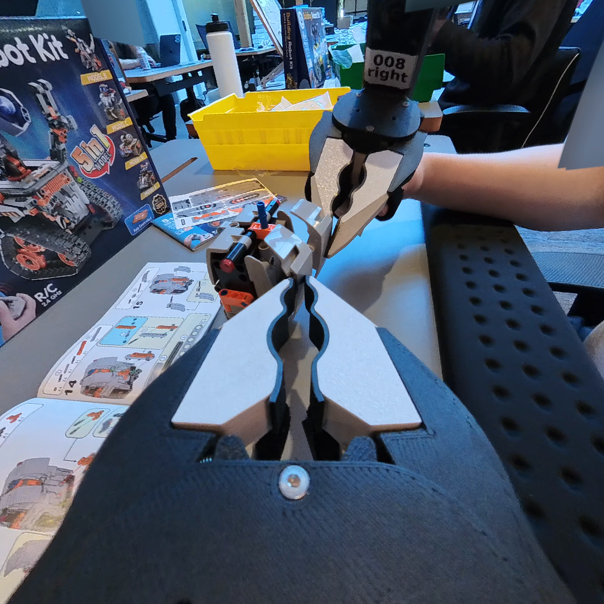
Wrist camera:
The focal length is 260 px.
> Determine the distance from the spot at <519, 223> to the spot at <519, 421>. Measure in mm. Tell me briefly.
Measured point to point, the spot at <519, 223> and the spot at <519, 421> are 257 millimetres apart.
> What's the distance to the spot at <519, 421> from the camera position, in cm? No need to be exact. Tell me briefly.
From the viewpoint of this photo, the spot at <519, 421> is 16 centimetres away.
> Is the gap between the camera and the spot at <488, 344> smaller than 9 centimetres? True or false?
false
